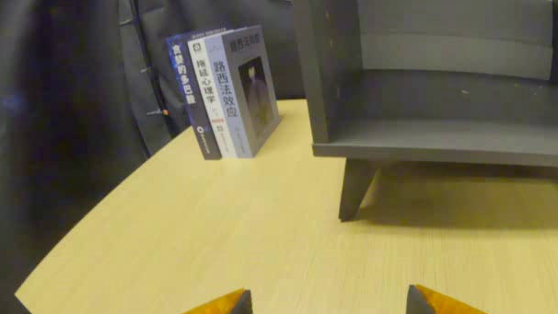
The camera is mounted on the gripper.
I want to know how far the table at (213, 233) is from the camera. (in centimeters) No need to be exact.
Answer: About 37 cm
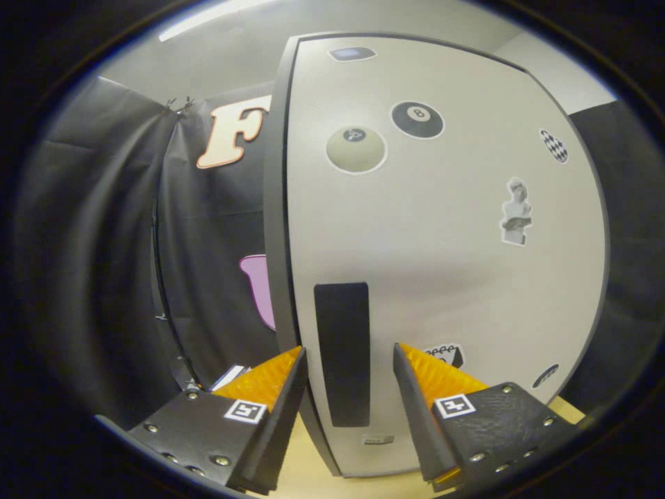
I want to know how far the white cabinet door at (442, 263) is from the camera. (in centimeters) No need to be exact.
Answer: About 13 cm
